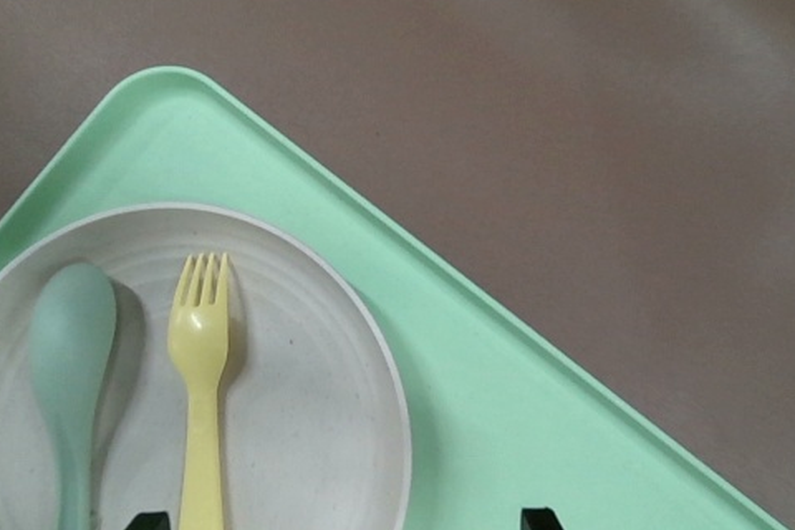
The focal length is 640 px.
Where is the plate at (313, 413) left-right relative to the gripper fingers, and how far? A rough figure will do.
Answer: 2 cm to the left.
Could you estimate how far the tray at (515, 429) is from the fingertips of the gripper? A rough figure will do.
Answer: 12 cm.
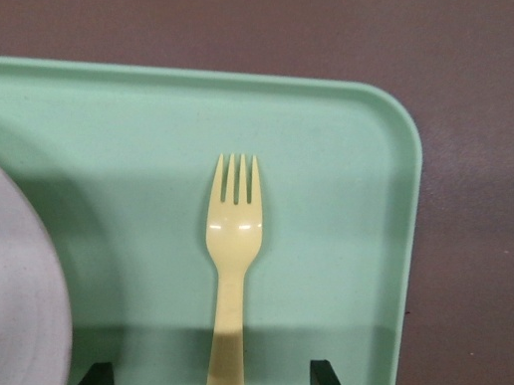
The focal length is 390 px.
Where is the tray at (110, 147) left-right relative to the gripper fingers, and how far? A rough figure will do.
Answer: 5 cm to the left.
Could you estimate how far the fork is from the fingertips of the gripper? A rough figure will do.
Answer: 7 cm.
